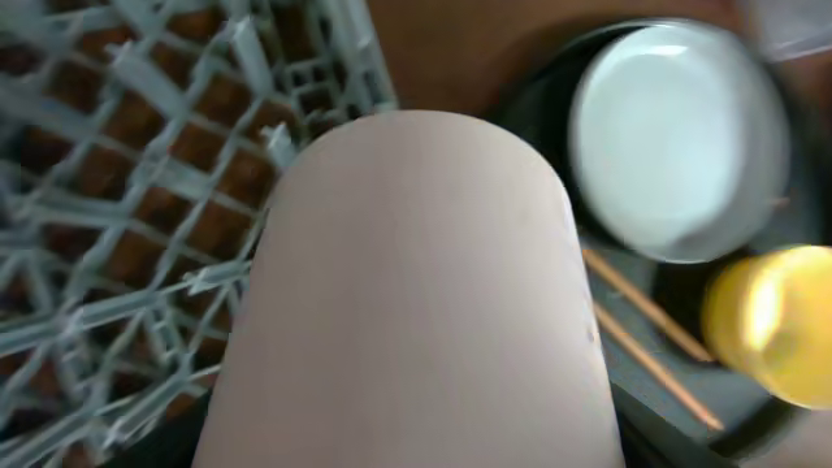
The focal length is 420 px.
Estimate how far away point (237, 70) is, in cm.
27.4
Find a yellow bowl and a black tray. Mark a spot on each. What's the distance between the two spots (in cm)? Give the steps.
Yellow bowl: pixel (767, 313), depth ≈ 35.7 cm
Black tray: pixel (758, 416), depth ≈ 35.0 cm
Difference in the image plane ≈ 8.6 cm
Depth difference = 35.7 − 35.0 = 0.7 cm
Distance = √(difference in the image plane² + depth difference²) = √(8.6² + 0.7²) = 8.6 cm
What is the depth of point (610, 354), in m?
0.33
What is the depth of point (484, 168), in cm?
6.8
